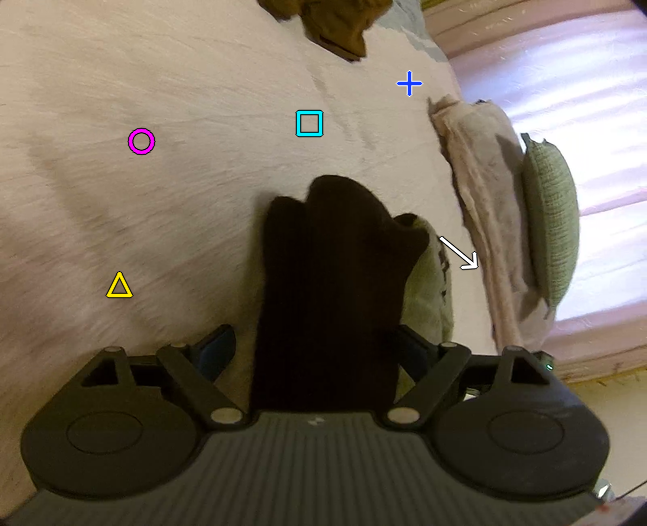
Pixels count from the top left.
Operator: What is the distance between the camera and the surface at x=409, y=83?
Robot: Roughly 503 millimeters.
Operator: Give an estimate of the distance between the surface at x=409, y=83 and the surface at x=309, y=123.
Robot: Roughly 398 millimeters.
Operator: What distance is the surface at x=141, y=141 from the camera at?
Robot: Depth: 125 millimeters.
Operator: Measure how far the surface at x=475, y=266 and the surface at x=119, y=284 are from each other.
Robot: 655 millimeters or so.
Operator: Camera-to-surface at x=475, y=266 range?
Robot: Roughly 606 millimeters.
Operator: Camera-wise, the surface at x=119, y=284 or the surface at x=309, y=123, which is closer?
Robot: Pretty sure it's the surface at x=119, y=284.
